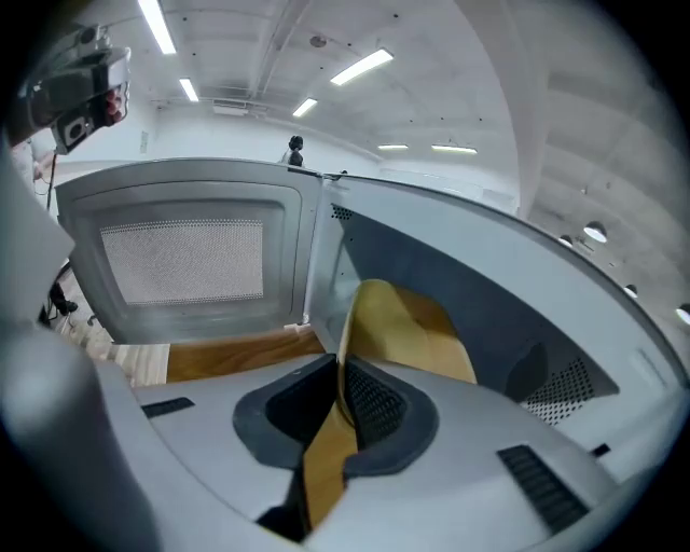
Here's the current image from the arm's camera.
| proximity winner the spot at pixel (443, 157) vs the spot at pixel (286, 232) | The spot at pixel (286, 232). |
| range to the spot at pixel (316, 177) | 17.7 cm. |
| the spot at pixel (258, 177) z distance from camera | 14.9 cm. |
| 3D dist the spot at pixel (472, 175) to the spot at pixel (258, 177) | 528.7 cm. |
